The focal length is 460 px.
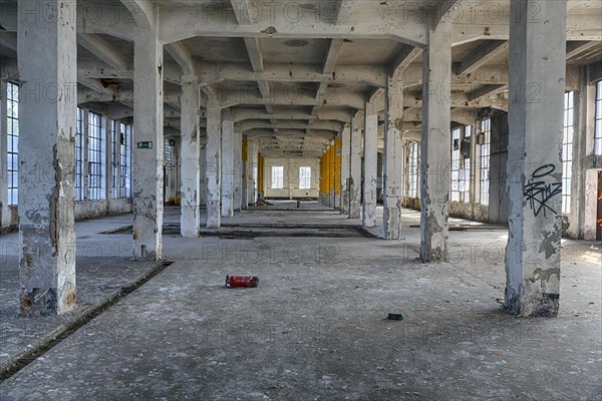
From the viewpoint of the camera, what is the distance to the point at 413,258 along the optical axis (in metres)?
9.30

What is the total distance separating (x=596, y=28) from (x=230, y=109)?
46.4ft

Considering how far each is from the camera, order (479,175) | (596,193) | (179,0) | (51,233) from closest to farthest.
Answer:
(51,233) → (179,0) → (596,193) → (479,175)

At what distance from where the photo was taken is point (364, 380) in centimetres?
343

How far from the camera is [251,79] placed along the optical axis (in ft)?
42.0

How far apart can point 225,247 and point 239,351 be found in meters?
6.86

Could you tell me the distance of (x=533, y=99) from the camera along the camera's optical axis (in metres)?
5.19

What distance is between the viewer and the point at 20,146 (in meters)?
4.98

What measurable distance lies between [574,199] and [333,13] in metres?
9.42

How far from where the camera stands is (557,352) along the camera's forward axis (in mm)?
4059

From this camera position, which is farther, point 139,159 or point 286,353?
point 139,159

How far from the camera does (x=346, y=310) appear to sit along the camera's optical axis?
5391 millimetres

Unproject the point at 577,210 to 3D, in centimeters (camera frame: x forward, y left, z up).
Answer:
(1338, -797, -27)

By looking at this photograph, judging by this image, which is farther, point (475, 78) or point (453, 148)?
point (453, 148)

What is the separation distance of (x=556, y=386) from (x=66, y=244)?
16.0ft

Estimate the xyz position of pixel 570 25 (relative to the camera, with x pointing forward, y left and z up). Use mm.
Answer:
(9227, -5352, 3478)

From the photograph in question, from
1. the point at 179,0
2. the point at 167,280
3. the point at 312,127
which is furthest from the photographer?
the point at 312,127

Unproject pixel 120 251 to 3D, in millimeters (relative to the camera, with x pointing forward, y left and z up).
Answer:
(9844, 3817, -1074)

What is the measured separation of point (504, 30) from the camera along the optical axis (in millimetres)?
9047

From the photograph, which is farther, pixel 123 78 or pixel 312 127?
pixel 312 127

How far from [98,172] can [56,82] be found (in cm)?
1729

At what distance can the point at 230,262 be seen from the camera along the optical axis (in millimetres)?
8648

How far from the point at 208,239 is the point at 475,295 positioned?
782 cm
